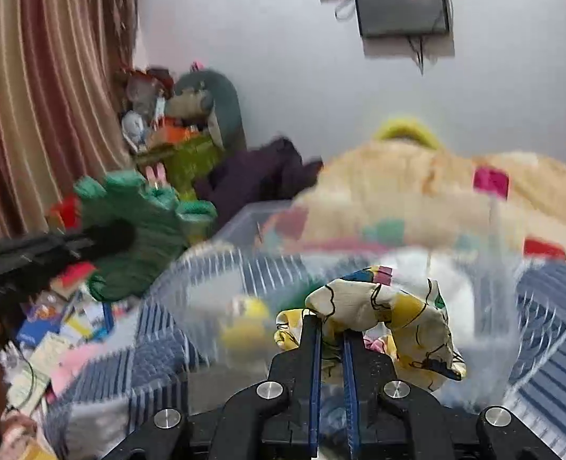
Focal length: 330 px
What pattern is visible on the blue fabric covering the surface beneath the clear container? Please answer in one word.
Stripes
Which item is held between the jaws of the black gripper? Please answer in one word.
Cloth
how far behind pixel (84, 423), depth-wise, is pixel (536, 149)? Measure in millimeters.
897mm.
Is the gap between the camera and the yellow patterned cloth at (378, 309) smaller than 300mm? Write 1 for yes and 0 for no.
1
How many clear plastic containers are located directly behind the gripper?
There is one clear plastic container directly behind the gripper.
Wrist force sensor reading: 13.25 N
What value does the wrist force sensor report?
The wrist force sensor reports 13.25 N.
